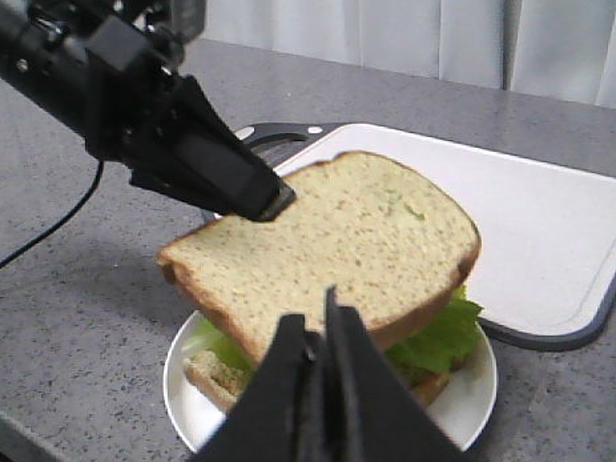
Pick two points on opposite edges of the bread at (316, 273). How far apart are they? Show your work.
Real size ≈ 14.5 cm
Edges: (220, 329), (450, 197)
Size in pixels = √((450 − 220)² + (329 − 197)²) = 265 px
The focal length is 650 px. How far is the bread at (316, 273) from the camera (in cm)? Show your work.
Depth = focal length × real size / size in pixels = 650 × 14.5 / 265 = 35.6 cm
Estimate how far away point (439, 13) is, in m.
0.804
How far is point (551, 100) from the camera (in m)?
0.765
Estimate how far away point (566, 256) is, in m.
0.475
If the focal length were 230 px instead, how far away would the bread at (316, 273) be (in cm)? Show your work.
Depth = focal length × real size / size in pixels = 230 × 14.5 / 265 = 12.6 cm
